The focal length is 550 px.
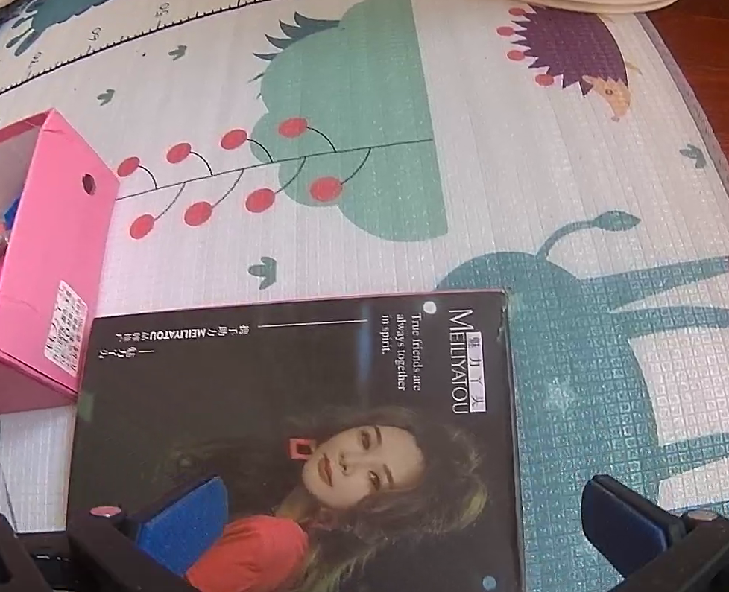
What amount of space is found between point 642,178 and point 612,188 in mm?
30

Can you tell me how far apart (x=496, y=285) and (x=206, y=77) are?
352 mm

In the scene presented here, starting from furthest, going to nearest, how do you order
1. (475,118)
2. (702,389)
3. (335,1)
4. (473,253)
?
(335,1) → (475,118) → (473,253) → (702,389)

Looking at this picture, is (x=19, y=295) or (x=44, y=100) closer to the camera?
(x=19, y=295)

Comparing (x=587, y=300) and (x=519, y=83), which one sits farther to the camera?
(x=519, y=83)

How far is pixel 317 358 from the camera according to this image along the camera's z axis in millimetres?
319

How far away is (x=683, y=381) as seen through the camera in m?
0.31

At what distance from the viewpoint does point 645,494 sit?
0.926ft

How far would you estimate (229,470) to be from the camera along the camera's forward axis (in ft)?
0.98

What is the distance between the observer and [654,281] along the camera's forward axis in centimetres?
34.1

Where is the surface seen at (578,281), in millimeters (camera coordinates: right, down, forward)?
(141, -12, 349)

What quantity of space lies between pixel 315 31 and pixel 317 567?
0.47 m

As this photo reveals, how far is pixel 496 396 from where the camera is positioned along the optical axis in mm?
292

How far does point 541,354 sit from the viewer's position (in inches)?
13.07

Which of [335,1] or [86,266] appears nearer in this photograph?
[86,266]

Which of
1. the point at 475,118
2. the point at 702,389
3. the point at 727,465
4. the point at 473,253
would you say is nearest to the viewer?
the point at 727,465

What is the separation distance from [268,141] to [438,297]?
0.713 feet

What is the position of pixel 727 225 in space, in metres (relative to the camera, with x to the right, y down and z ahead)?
(0.269, -0.060, 0.350)

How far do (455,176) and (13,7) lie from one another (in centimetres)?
81.9

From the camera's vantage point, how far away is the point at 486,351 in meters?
0.30

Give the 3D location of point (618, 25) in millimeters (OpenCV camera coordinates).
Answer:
(241, -274, 459)

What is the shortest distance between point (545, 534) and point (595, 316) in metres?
0.14

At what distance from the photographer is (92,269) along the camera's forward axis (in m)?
0.40
